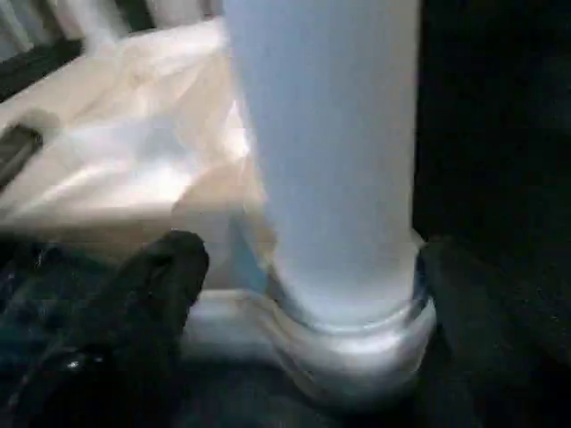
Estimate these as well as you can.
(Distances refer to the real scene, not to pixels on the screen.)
point-to-point distance pixel (522, 210)–pixel (533, 228)	0.013 metres
range to pixel (533, 228)	0.174 metres
depth of pixel (522, 210)	0.184 metres
